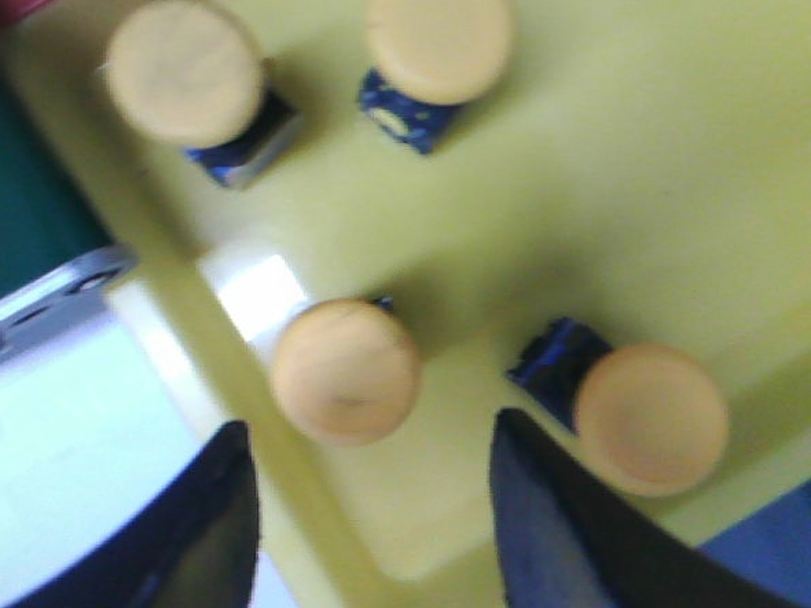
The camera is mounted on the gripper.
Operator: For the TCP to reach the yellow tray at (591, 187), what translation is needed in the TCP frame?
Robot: right by 3.1 inches, up by 0.6 inches, forward by 5.8 inches
